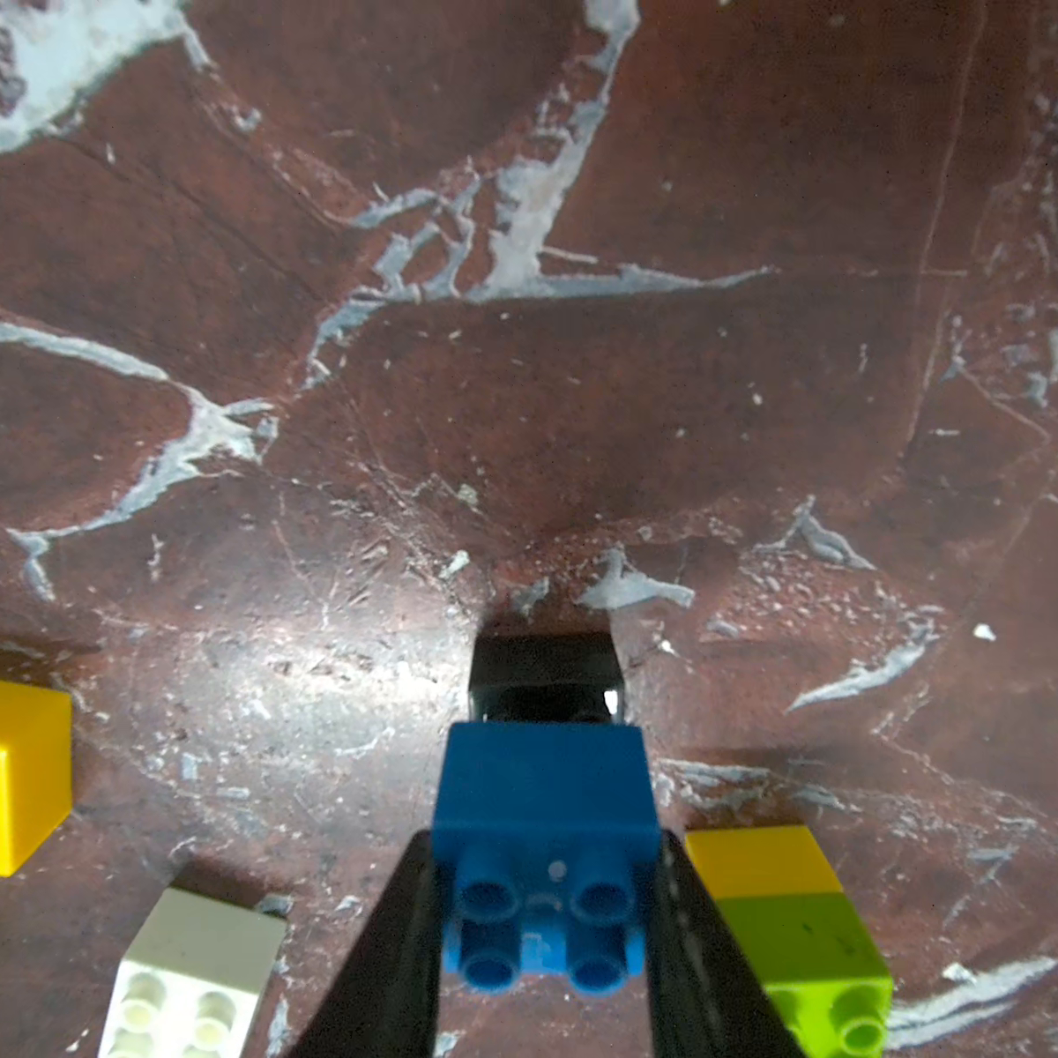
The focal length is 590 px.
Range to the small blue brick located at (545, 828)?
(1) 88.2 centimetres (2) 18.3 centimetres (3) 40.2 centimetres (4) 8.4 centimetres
(4) 8.4 centimetres
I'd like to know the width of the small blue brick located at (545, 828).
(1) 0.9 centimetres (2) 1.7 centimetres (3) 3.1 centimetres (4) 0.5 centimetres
(3) 3.1 centimetres
